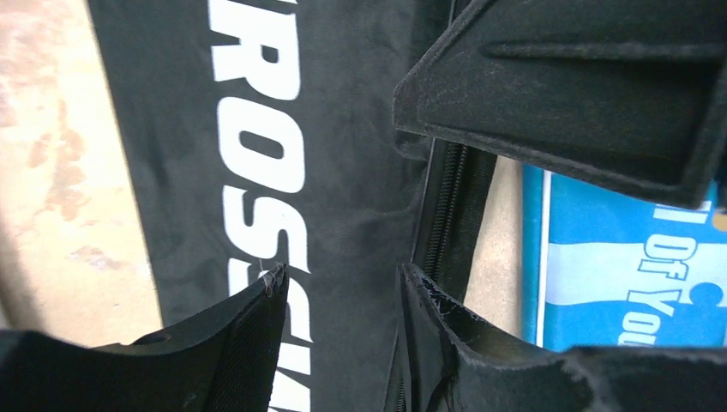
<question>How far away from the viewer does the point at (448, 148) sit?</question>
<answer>16.6 cm</answer>
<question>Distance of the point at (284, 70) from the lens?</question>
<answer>18.1 cm</answer>
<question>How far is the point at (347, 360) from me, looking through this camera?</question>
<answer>20.1 cm</answer>
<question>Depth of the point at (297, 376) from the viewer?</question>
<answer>21.0 cm</answer>
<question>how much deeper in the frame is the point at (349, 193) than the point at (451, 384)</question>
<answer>11.9 cm</answer>
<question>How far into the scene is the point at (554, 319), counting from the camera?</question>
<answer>16.7 cm</answer>
